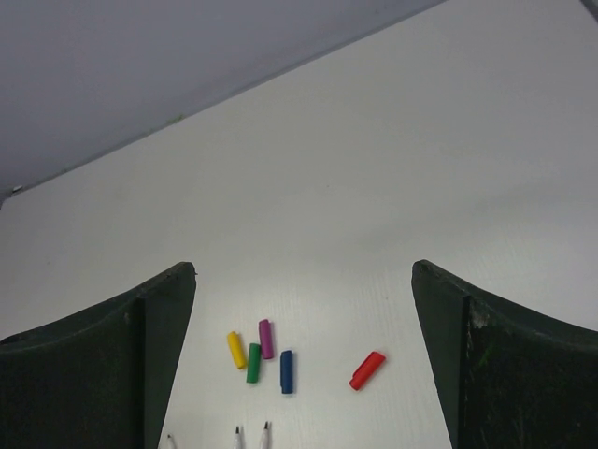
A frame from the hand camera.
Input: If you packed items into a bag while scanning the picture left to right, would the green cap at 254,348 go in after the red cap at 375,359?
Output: no
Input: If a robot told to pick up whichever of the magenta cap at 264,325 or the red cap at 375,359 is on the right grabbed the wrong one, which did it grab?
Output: the magenta cap
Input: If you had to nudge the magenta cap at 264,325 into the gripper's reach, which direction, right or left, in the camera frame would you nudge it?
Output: right
